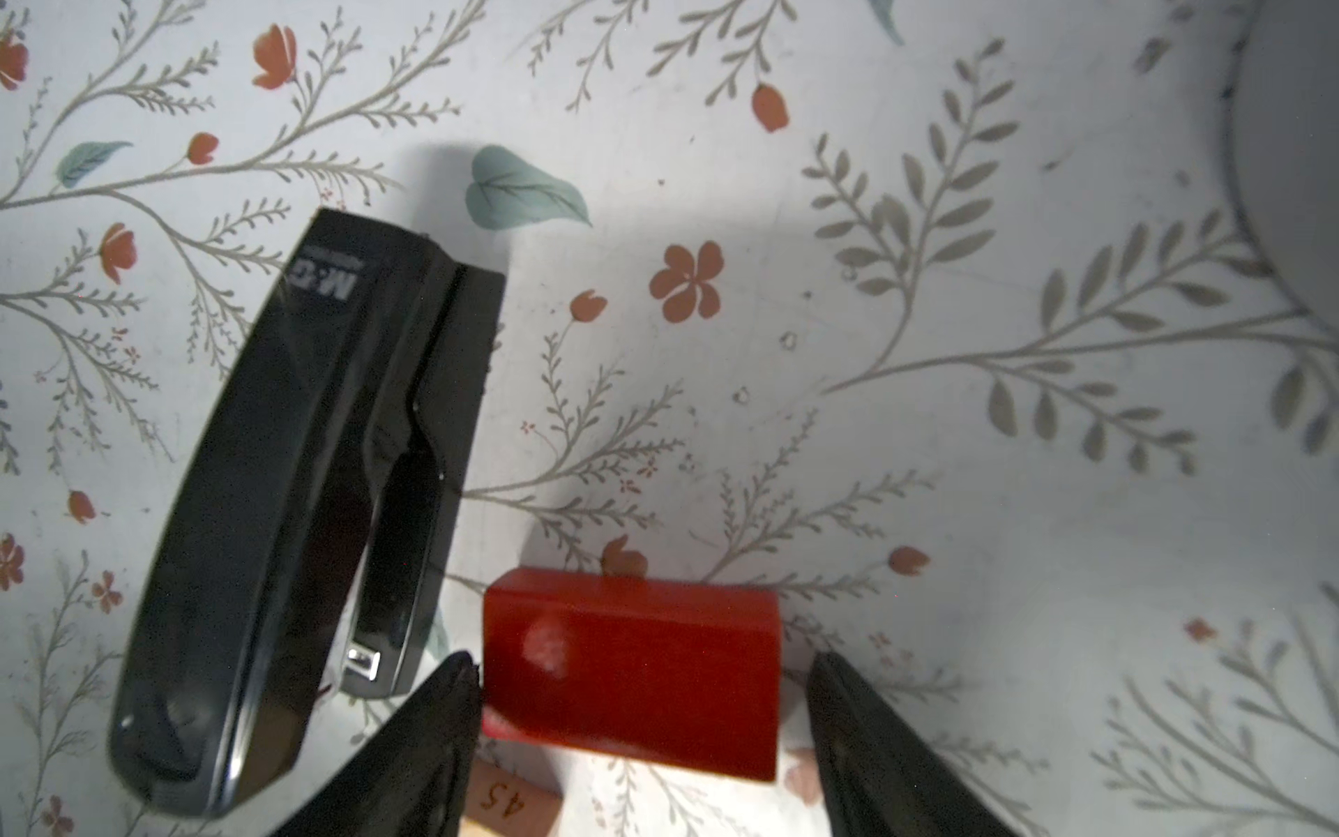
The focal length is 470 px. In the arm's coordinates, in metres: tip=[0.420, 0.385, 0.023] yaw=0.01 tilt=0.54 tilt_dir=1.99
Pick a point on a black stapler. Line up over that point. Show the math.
Black stapler: pixel (305, 508)
Where the gripper would land: (651, 678)
Error right in the picture ≈ -0.051 m
Error up in the picture ≈ 0.035 m
Picture right, in the arm's axes = (cos(yaw), sin(yaw)) = (cos(0.01), sin(0.01)) = (1.000, 0.010)
Picture up, in the arm's axes = (-sin(yaw), cos(yaw)) = (-0.010, 1.000)
Move = error right * picture right + error up * picture up = -0.051 * (1.000, 0.010) + 0.035 * (-0.010, 1.000) = (-0.051, 0.034) m
Goal = tip + move = (0.420, 0.385) + (-0.051, 0.034) = (0.369, 0.419) m
Length of the move = sqrt((-0.051)^2 + 0.034^2) = 0.061 m
Lined up already (within 0.02 m)? 0.061 >= 0.02, so no
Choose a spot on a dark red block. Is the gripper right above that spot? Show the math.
Dark red block: pixel (629, 665)
Where the gripper would land: (651, 678)
Error right in the picture ≈ -0.003 m
Error up in the picture ≈ 0.005 m
Picture right, in the arm's axes = (cos(yaw), sin(yaw)) = (cos(0.01), sin(0.01)) = (1.000, 0.010)
Picture up, in the arm's axes = (-sin(yaw), cos(yaw)) = (-0.010, 1.000)
Move = error right * picture right + error up * picture up = -0.003 * (1.000, 0.010) + 0.005 * (-0.010, 1.000) = (-0.003, 0.005) m
Goal = tip + move = (0.420, 0.385) + (-0.003, 0.005) = (0.417, 0.390) m
Length of the move = sqrt((-0.003)^2 + 0.005^2) = 0.006 m
Lined up (within 0.02 m)? 0.006 < 0.02, so yes
